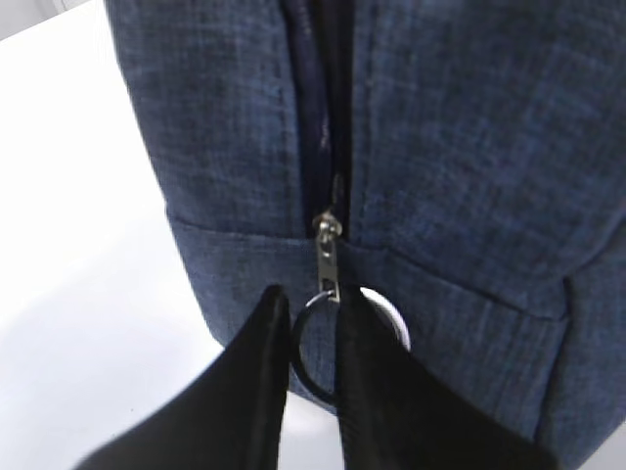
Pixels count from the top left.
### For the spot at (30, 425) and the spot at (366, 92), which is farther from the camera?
the spot at (30, 425)

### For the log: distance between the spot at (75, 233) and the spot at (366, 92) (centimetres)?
approx. 28.3 cm

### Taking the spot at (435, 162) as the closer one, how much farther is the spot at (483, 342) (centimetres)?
approx. 2.2 cm

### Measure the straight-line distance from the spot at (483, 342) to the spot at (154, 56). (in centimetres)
approx. 9.0 cm

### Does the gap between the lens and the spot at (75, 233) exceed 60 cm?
no

